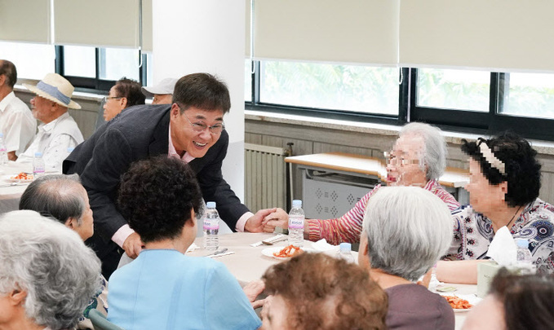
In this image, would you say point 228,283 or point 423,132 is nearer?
point 228,283

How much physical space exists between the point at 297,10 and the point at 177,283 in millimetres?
4458

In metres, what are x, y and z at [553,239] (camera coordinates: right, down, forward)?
(1.10, 0.30, 3.05)

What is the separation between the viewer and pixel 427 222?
7.23 ft

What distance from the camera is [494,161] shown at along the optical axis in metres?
3.20

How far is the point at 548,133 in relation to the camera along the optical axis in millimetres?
5211

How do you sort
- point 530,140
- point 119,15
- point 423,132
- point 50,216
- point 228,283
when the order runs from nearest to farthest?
point 228,283
point 50,216
point 423,132
point 530,140
point 119,15

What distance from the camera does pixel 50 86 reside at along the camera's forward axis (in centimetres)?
597

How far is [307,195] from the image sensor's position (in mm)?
6059

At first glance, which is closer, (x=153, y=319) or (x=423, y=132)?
(x=153, y=319)

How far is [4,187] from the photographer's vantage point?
499 cm

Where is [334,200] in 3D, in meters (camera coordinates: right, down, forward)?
(0.44, 0.27, 5.87)

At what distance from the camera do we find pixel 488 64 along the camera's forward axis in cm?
525

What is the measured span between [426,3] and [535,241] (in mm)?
2911

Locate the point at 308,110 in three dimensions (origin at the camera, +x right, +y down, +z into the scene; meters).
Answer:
(0.28, -0.48, 6.71)

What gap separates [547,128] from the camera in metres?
5.22

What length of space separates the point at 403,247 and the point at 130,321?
2.88 ft

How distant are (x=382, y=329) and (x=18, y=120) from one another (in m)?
5.73

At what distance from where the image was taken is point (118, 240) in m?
3.42

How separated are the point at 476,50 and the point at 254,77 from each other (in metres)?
2.44

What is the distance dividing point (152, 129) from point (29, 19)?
657cm

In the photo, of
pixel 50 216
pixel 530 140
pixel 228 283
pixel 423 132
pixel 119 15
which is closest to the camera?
pixel 228 283

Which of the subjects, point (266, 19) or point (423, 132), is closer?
point (423, 132)
